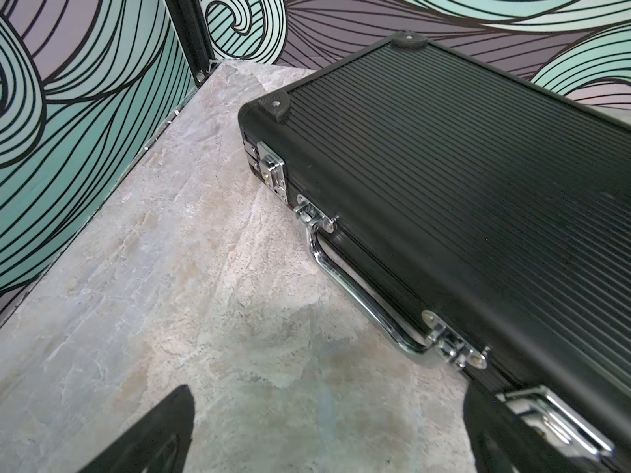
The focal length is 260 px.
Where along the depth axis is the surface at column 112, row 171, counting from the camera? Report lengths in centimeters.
30.2 cm
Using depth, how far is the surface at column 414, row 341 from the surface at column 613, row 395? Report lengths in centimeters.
8.3 cm
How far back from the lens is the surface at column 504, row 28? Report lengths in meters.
0.304 m
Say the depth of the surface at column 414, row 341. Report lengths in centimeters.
15.7 cm
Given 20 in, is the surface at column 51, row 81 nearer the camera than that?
Yep
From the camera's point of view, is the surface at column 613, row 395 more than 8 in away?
Nope
